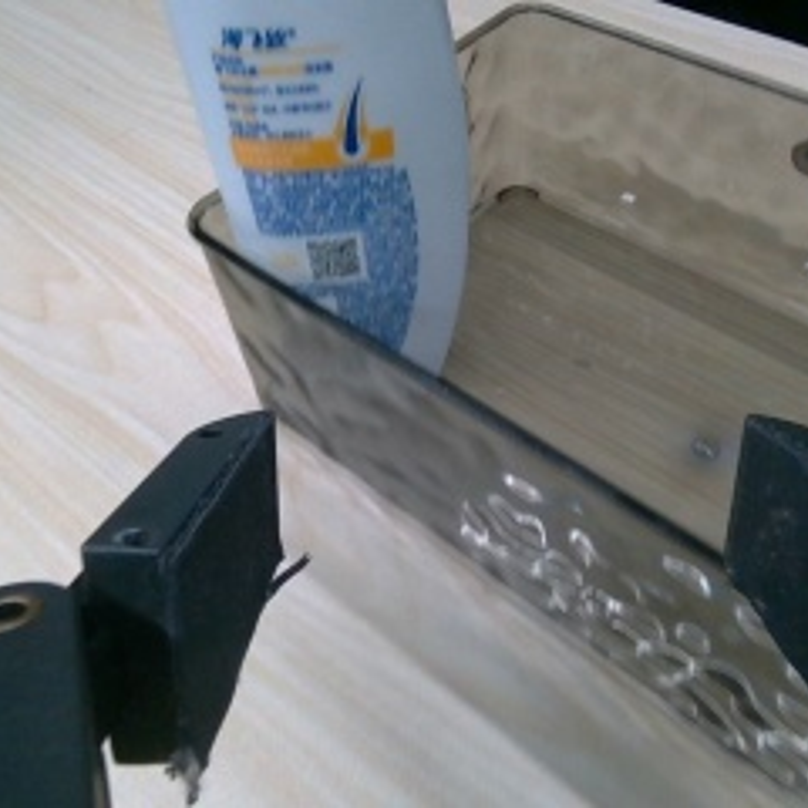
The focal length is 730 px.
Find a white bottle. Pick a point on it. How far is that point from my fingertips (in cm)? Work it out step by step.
Where the fingertips would meet: pixel (491, 446), depth: about 11.2 cm
White bottle: pixel (321, 75), depth: about 14.2 cm
Forward = object depth - fingertip depth = 14.2 - 11.2 = 3.0 cm
Right of the fingertips: about -3.1 cm
Down from the fingertips: about -7.1 cm
Distance = sqrt(forward^2 + right^2 + down^2) = sqrt(3.0^2 + (-3.1)^2 + (-7.1)^2) = 8.3 cm
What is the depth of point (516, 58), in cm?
26.3
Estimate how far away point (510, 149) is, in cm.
29.5
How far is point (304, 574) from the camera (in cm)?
21.1
